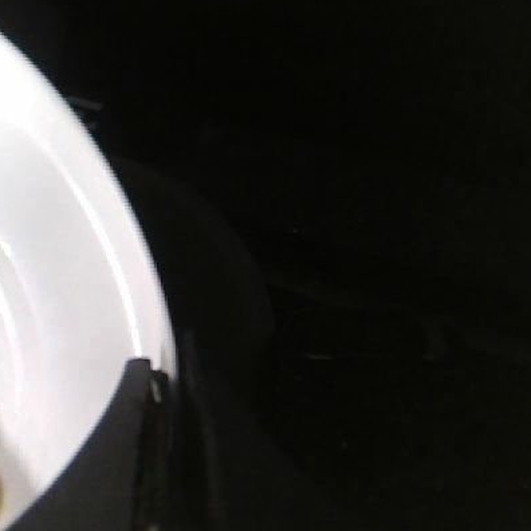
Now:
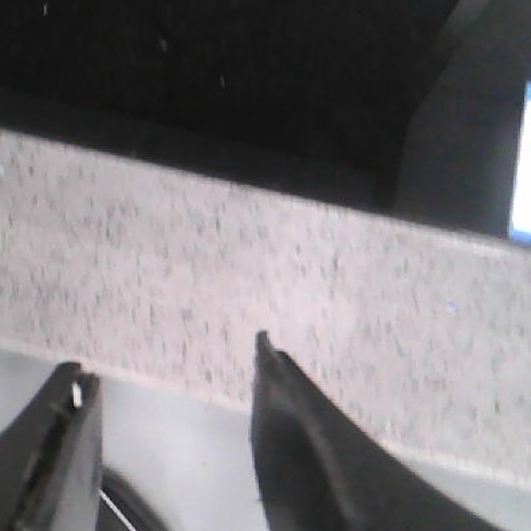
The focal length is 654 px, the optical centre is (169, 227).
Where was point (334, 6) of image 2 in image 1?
out of view
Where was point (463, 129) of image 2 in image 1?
out of view
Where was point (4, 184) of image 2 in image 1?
out of view
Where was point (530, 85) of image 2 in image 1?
out of view
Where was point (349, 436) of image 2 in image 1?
on the gripper
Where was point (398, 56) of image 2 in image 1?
out of view
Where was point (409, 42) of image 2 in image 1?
out of view
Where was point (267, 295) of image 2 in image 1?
out of view
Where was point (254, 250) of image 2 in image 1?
out of view
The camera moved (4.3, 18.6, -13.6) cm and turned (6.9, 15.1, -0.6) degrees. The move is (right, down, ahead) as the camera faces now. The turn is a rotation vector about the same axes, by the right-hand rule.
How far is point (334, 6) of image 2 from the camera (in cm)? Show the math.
Match in image 1: out of view, so can't triangulate
Depth by eye ≈ 27.7 cm
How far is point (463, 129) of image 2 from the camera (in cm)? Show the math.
Match in image 1: out of view, so can't triangulate
Depth by eye ≈ 25.8 cm
